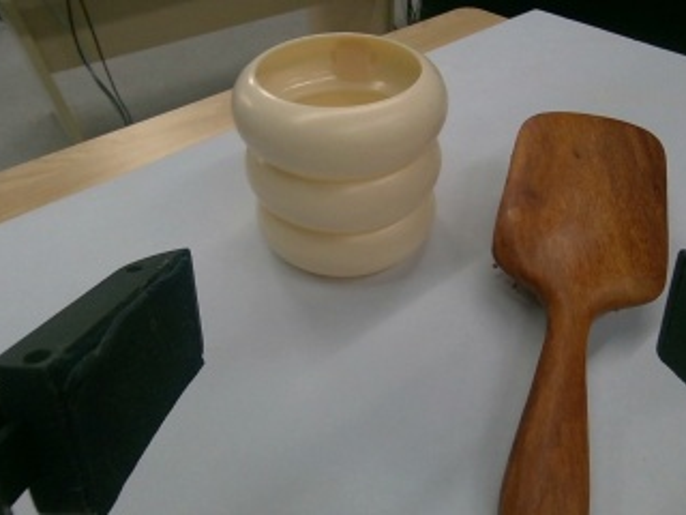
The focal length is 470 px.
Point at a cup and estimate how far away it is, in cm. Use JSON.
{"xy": [339, 151], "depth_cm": 19.8}
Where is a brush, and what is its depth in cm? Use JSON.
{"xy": [577, 204], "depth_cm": 23.7}
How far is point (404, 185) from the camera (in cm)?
22.4
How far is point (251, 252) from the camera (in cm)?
27.6
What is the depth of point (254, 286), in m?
0.258
